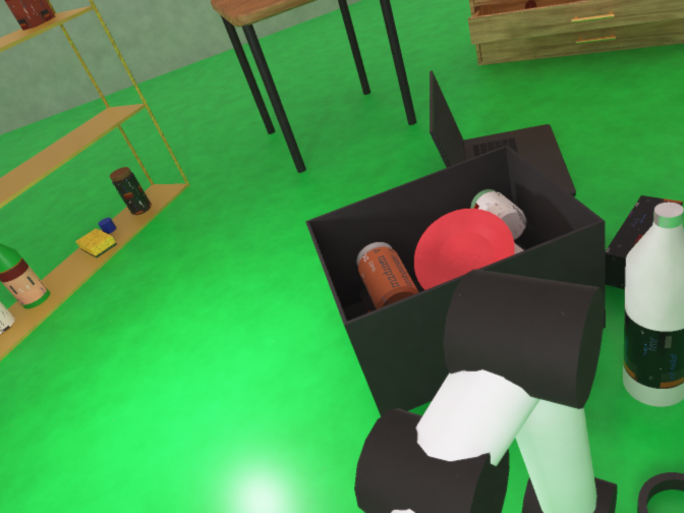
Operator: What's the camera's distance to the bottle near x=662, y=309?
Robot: 64.8 cm
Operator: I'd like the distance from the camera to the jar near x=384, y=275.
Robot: 89.8 cm
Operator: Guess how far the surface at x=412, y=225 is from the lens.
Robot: 105.1 cm
